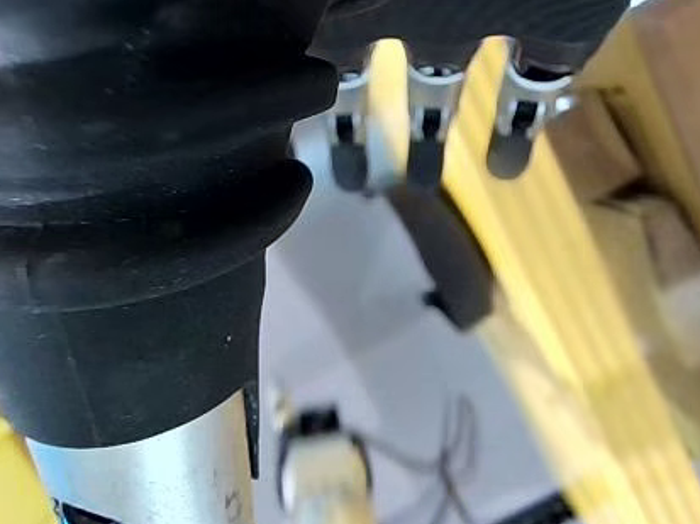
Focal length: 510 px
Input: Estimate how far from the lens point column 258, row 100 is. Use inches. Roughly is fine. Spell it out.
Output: two inches
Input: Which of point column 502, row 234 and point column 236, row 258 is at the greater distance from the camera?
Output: point column 502, row 234
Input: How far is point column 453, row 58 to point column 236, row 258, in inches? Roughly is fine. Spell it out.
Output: three inches
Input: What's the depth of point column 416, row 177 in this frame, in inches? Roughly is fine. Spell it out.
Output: eight inches
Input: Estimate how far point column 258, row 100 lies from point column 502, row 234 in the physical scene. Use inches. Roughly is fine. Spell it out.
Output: fourteen inches
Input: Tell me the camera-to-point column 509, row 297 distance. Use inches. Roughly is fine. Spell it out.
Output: seventeen inches
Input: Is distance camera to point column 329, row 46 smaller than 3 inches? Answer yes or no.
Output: no
